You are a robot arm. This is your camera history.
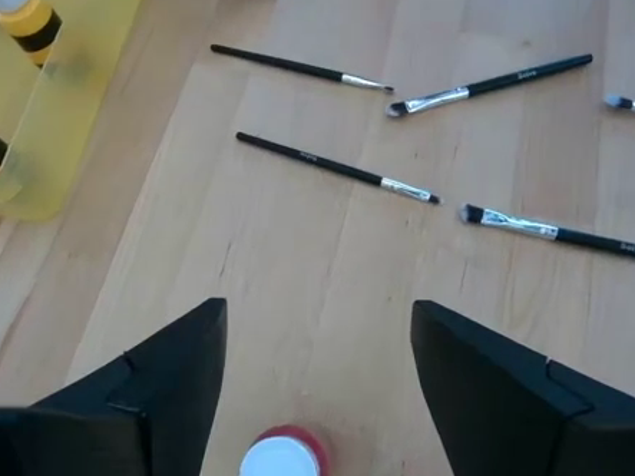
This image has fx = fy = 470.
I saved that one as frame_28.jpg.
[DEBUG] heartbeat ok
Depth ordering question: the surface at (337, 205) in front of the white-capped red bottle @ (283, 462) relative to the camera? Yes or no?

no

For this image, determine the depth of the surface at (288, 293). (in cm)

27.8

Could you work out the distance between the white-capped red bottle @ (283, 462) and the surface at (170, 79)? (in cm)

28.7

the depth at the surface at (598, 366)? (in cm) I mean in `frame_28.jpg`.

25.5

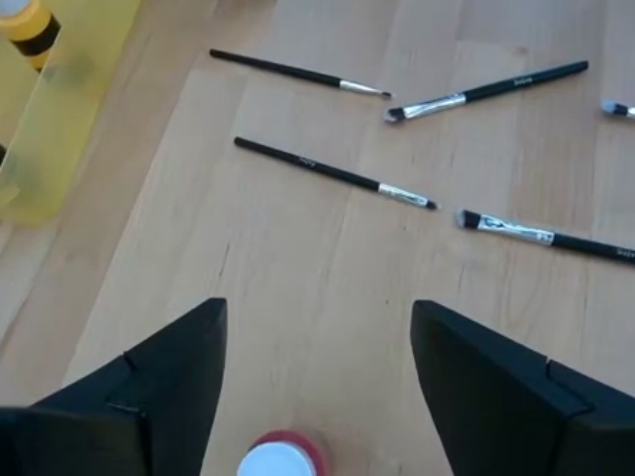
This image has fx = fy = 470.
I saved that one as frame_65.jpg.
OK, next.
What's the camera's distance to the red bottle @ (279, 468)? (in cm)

15.7

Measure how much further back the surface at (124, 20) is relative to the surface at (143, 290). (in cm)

6.9

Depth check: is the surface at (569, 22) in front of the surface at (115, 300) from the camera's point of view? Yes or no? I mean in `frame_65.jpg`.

no

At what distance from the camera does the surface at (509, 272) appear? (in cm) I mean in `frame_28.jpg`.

27.5

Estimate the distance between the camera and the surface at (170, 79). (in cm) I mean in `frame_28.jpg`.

34.1

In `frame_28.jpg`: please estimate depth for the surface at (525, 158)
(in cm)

30.0

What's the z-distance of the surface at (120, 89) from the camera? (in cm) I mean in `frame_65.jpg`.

34.3

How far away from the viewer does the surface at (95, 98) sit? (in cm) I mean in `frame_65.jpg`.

33.0

